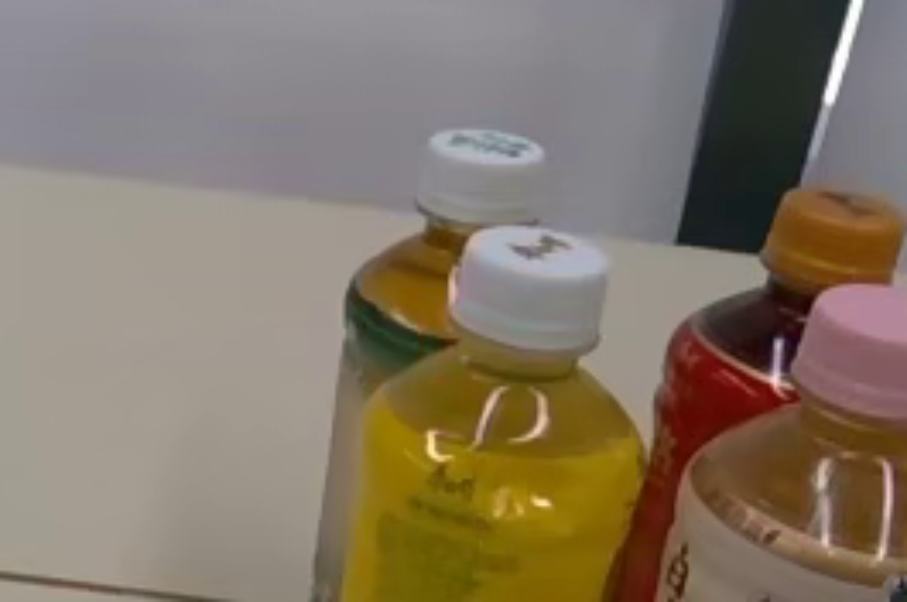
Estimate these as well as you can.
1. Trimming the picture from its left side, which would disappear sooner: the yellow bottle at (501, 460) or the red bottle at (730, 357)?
the yellow bottle
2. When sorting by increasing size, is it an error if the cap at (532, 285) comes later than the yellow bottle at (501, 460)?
yes
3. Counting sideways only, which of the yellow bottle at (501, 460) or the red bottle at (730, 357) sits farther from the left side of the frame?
the red bottle
